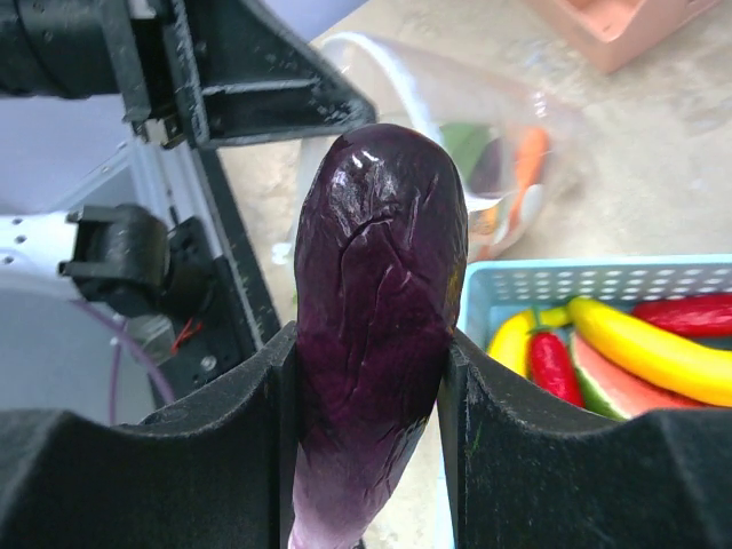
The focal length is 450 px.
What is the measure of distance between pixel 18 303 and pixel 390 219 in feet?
2.31

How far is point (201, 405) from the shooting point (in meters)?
0.08

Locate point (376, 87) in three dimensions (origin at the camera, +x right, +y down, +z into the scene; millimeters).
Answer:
(1, -90, 210)

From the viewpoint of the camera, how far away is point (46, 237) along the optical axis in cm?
35.5

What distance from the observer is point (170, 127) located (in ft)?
0.61

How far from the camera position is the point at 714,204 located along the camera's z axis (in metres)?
0.35

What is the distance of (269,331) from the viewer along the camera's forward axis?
460 millimetres

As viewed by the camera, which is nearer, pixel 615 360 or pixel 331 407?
pixel 331 407

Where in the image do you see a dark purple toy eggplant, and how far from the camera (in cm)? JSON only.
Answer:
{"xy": [378, 286], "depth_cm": 10.3}

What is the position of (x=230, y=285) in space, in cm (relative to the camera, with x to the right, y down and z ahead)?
(-15.6, 0.5, 48.9)

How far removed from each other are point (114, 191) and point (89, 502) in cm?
68.1

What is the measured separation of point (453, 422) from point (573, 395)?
0.24m

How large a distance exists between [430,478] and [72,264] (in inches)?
13.10

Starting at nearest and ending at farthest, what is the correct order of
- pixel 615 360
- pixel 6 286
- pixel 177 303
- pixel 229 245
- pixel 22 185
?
pixel 615 360 < pixel 6 286 < pixel 177 303 < pixel 229 245 < pixel 22 185

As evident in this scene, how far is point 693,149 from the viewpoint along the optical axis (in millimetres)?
367

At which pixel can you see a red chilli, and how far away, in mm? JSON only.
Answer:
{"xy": [554, 365], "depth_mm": 315}

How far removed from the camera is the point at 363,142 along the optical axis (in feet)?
0.32

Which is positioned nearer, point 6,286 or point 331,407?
point 331,407

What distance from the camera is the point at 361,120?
0.21m

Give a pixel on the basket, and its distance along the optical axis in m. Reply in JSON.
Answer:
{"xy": [596, 280], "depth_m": 0.306}
